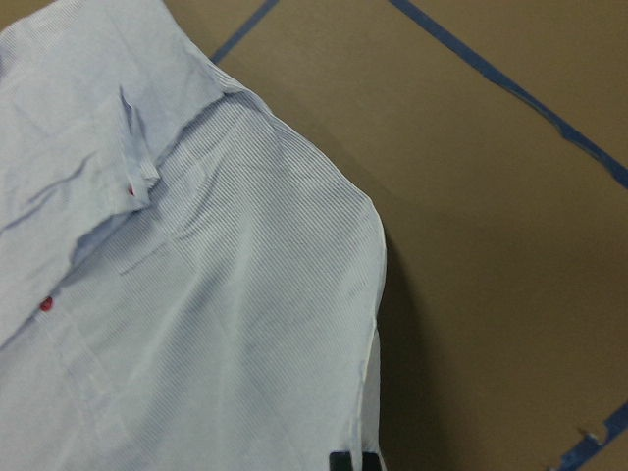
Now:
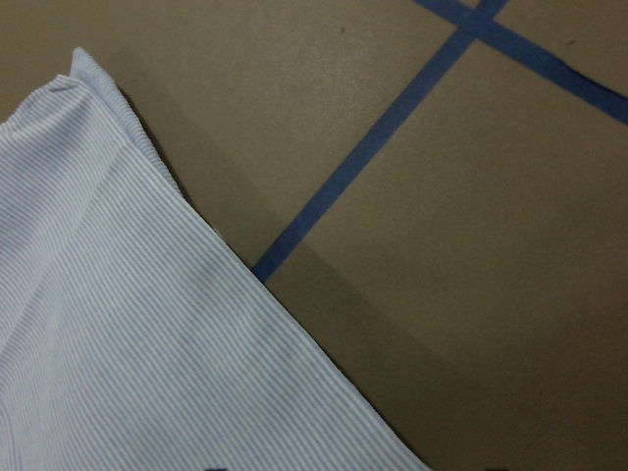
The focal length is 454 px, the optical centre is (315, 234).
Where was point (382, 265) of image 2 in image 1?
[270, 61]
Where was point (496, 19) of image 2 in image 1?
out of view
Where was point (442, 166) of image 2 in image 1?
[304, 15]
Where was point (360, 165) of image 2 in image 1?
[266, 15]
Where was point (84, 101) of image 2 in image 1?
out of view
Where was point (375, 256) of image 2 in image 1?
[267, 57]
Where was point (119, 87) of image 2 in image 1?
out of view
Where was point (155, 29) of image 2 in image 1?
out of view
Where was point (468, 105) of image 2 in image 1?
out of view
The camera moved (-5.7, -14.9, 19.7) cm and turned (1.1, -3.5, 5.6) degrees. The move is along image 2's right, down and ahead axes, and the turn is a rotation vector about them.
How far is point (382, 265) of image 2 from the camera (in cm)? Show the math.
Same point in image 1: (270, 61)
Lens distortion: small
Corrected for the turn = (270, 61) rotated by (-1.1, 3.5, -5.6) degrees = (282, 76)
Parallax in y = 76 - 265 = -189 px
Pixels from centre = 76 - 234 = -158 px
Depth = (focal length · move down - pixels from centre · move ahead) / parallax = (454 · (-14.9) - (-158) · 19.7) / (-189) = (-6764.6 - (-3112.6)) / (-189) = -3652 / (-189) = 19.3 cm
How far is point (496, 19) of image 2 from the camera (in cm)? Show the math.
Same point in image 1: out of view, so can't triangulate
Depth ≈ 19.5 cm
